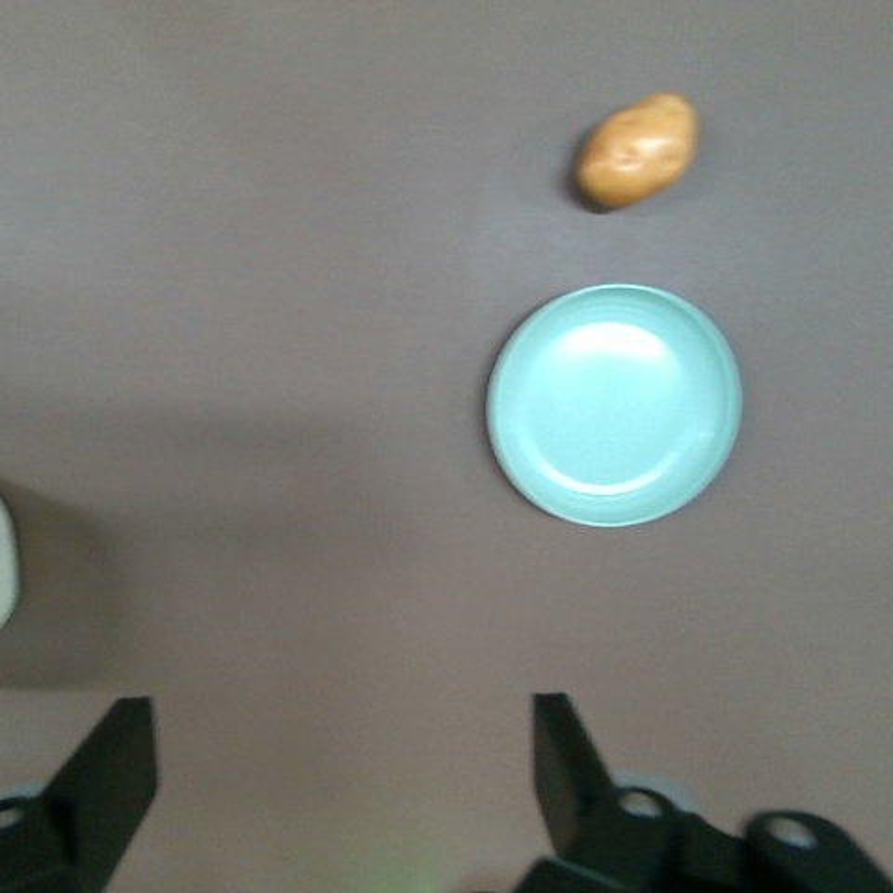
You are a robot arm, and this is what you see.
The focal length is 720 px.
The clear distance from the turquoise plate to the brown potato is 58 mm.
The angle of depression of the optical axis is 80 degrees.
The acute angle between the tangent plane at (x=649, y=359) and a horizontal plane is 2 degrees.
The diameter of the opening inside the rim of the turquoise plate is 185 mm.
